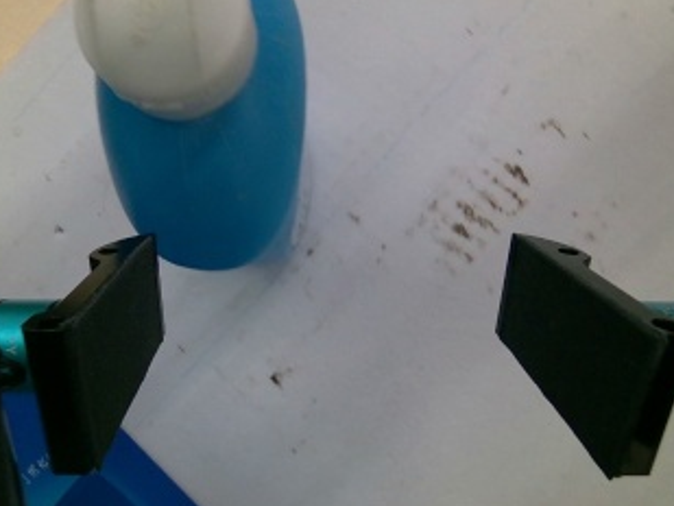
Tell me which of the bottle @ (210, 155) and point (103, 42) is more distant from the lens. Not visible? Then just say 'can't see it'.
the bottle @ (210, 155)
